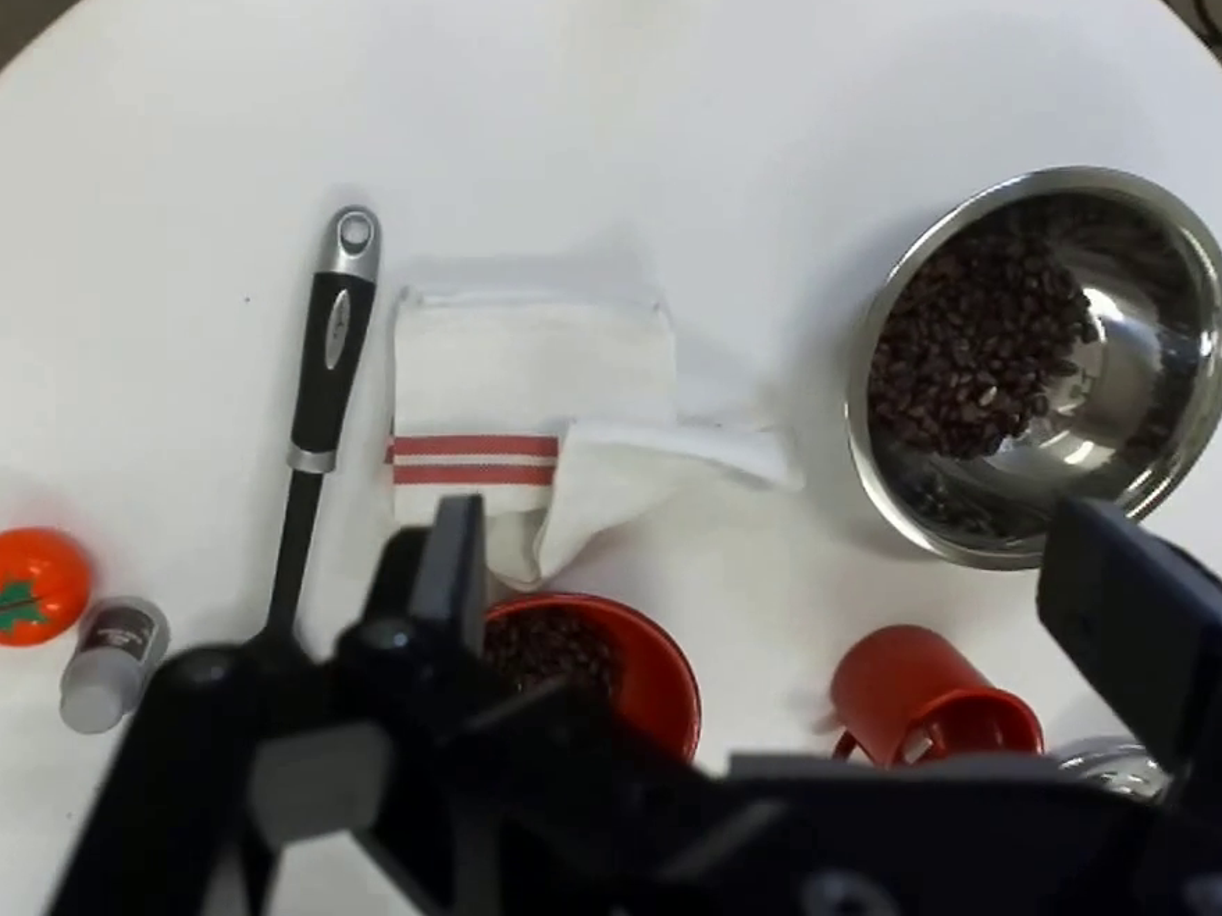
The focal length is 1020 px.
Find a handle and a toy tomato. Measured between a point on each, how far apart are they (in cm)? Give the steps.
Handle: at (341, 295), depth ~ 48.5 cm
Toy tomato: at (27, 573), depth ~ 49.4 cm
Offset across the image ~ 20.4 cm
Depth offset = 49.4 - 48.5 = 0.9 cm
Straight-line distance = sqrt(offset across the image**2 + depth offset**2) = sqrt(20.4**2 + 0.9**2) = 20.4 cm
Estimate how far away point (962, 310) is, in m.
0.534
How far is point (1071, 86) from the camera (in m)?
0.523
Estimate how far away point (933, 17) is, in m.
0.505
